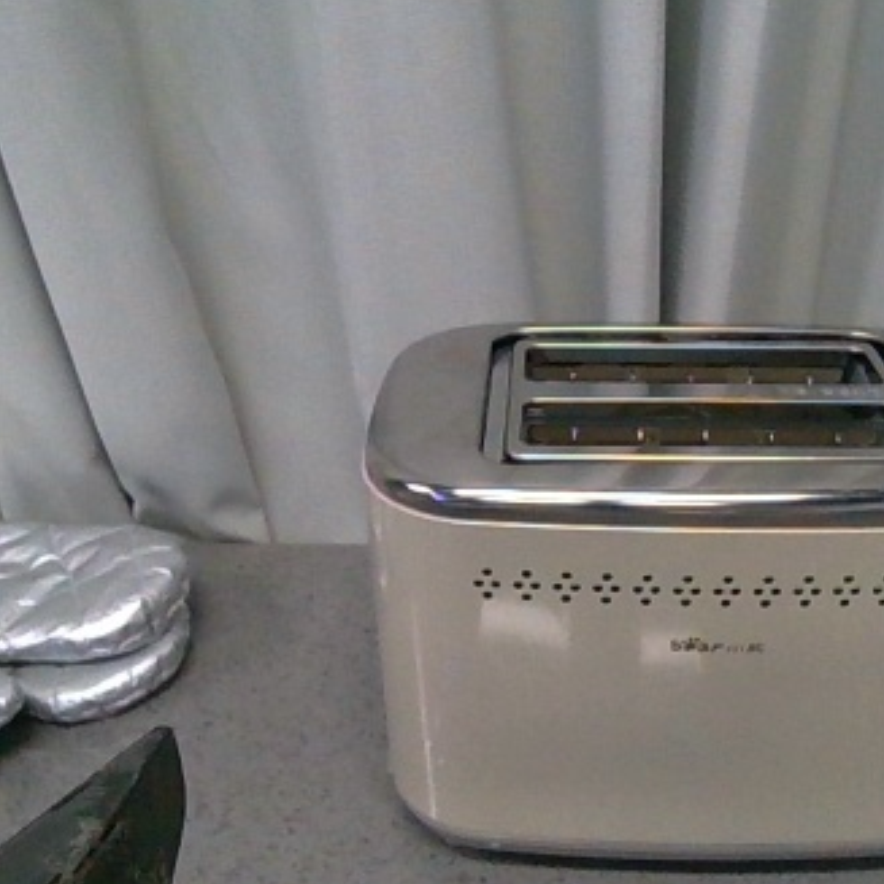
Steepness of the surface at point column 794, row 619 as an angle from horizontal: 89 degrees
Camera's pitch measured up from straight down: 63 degrees
